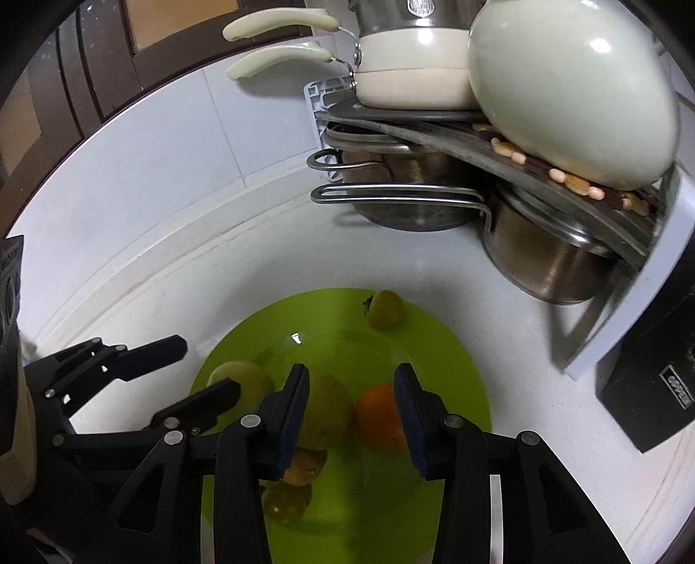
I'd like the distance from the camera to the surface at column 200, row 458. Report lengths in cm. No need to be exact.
roughly 6 cm
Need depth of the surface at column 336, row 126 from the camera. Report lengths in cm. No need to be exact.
roughly 25 cm
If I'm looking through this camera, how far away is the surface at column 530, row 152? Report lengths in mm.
roughly 114 mm
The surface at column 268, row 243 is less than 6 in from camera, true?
no
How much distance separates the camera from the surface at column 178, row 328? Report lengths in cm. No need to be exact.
roughly 25 cm
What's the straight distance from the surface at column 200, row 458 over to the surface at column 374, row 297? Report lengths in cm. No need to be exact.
roughly 16 cm
